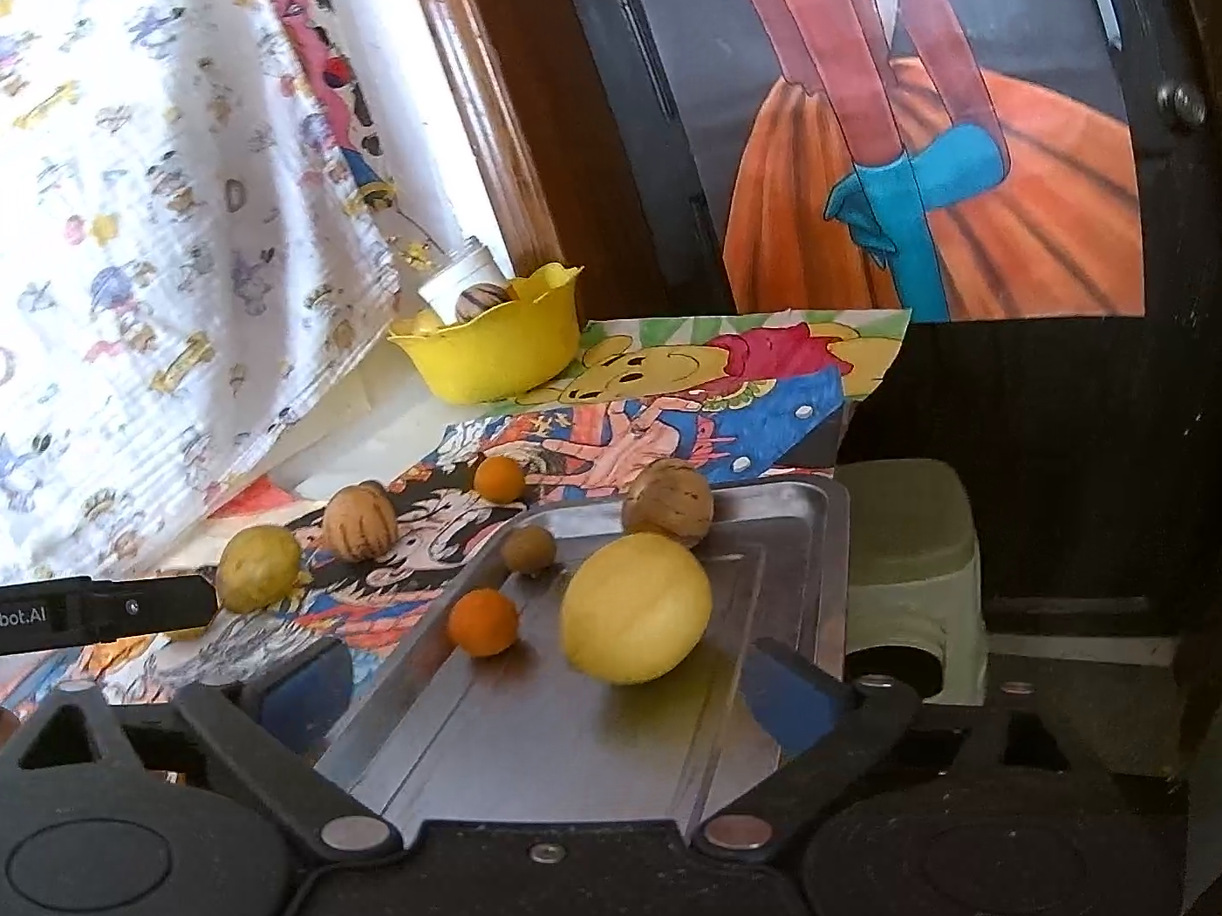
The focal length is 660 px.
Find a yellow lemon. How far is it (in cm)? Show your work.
Position in the image: (635, 609)
Opposite edges: (598, 678), (672, 541)
Apparent span = √((672 - 598)² + (678 - 541)²) = 156 px
Physical span ≈ 5.9 cm
Distance = focal length × physical span / apparent span = 660 × 5.9 / 156 = 25.0 cm
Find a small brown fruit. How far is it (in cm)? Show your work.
Position in the image: (669, 498)
Opposite edges: (627, 489), (713, 511)
Apparent span = √((713 - 627)² + (511 - 489)²) = 89 px
Physical span ≈ 4.3 cm
Distance = focal length × physical span / apparent span = 660 × 4.3 / 89 = 31.9 cm
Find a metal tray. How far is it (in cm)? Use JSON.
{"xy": [508, 739], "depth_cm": 25.1}
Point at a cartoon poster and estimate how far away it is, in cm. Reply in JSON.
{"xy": [891, 77], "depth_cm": 58.4}
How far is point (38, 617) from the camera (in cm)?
14.2
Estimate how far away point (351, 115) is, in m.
0.646
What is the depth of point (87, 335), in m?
0.432
